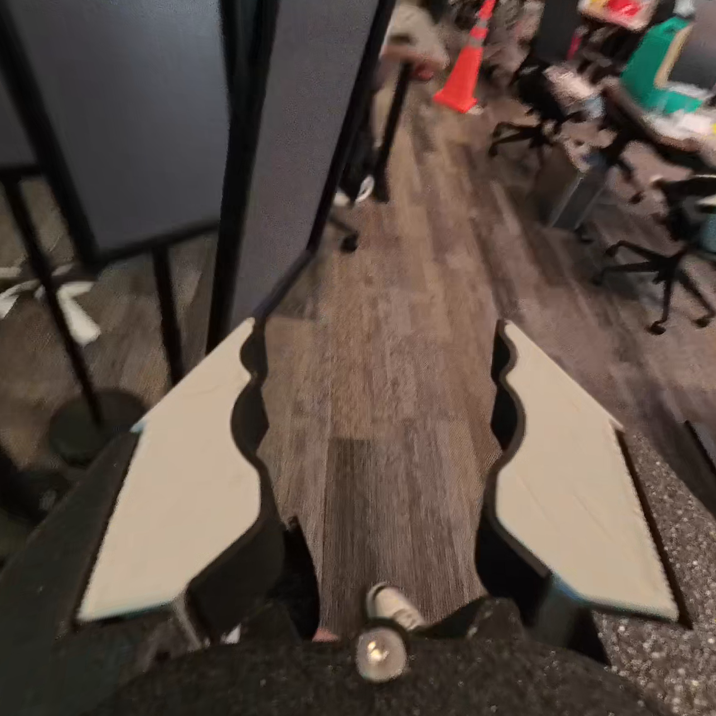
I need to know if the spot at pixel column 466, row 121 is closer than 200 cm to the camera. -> no
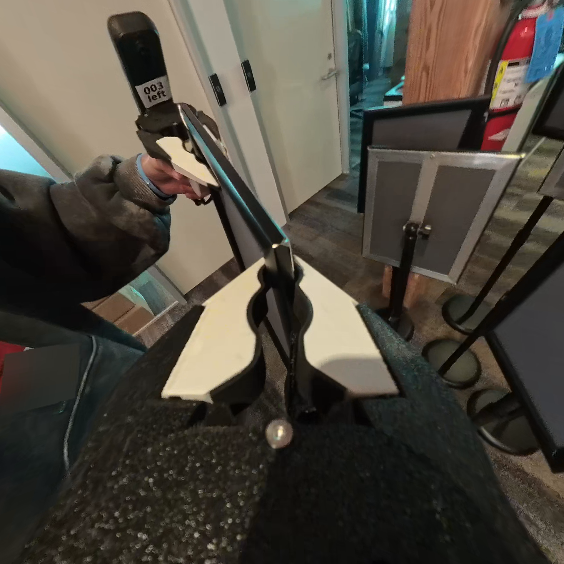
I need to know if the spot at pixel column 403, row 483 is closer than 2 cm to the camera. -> no
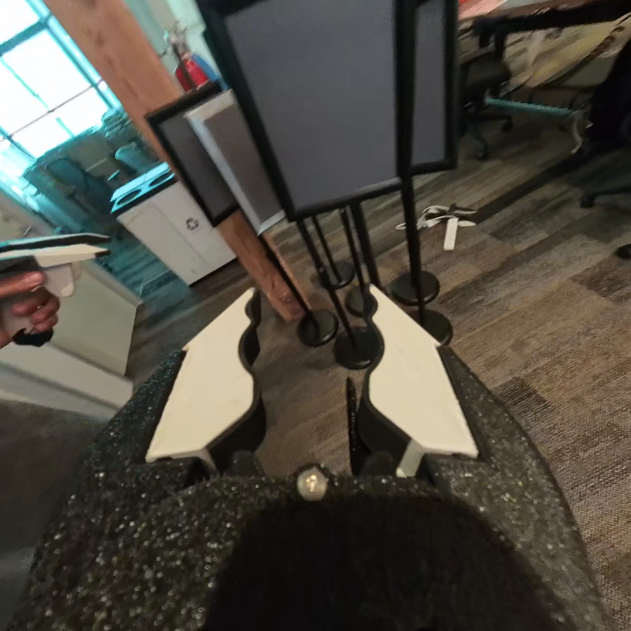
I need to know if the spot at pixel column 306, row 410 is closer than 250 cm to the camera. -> yes
